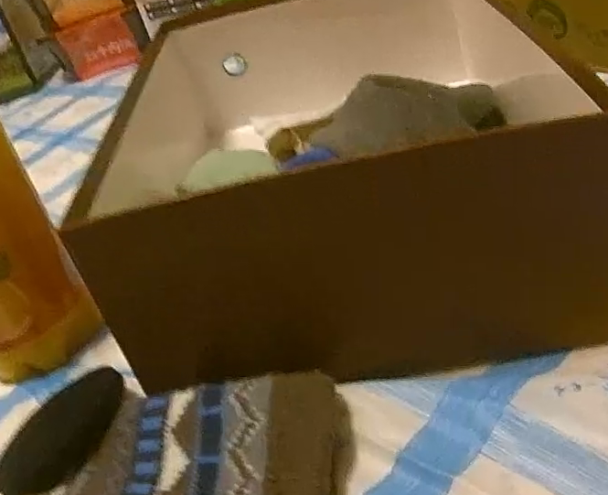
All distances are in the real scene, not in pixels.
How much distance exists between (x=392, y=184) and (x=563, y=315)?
107 mm

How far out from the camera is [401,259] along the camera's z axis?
282 millimetres

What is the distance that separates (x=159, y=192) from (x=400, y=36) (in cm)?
27.6

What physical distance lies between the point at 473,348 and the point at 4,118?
796 mm

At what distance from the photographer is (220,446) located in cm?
28.1

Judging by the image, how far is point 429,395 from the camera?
1.001 feet

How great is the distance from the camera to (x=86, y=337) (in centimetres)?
41.1

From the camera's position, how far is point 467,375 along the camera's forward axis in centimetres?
31.0

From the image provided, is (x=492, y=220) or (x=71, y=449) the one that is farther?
(x=71, y=449)

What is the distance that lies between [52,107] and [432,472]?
0.753 meters

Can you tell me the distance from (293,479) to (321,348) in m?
0.068

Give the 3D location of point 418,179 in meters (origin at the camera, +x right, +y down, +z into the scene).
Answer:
(0.044, -0.027, 0.262)

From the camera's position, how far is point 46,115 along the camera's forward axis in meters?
0.837

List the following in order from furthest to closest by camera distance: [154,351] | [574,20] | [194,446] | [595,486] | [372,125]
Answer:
[574,20]
[372,125]
[154,351]
[194,446]
[595,486]

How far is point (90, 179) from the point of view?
1.061ft

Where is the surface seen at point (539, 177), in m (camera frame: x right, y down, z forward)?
(0.095, -0.031, 0.263)

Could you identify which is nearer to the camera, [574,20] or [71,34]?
[574,20]

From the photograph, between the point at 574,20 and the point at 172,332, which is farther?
the point at 574,20

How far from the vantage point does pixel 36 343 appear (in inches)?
15.15

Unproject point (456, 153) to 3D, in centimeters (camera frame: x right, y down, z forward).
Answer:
(5.9, -3.7, 25.7)

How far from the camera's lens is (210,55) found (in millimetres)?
571

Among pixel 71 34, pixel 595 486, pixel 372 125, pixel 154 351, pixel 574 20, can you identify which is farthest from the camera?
pixel 71 34

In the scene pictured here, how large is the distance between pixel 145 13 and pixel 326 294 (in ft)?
2.128
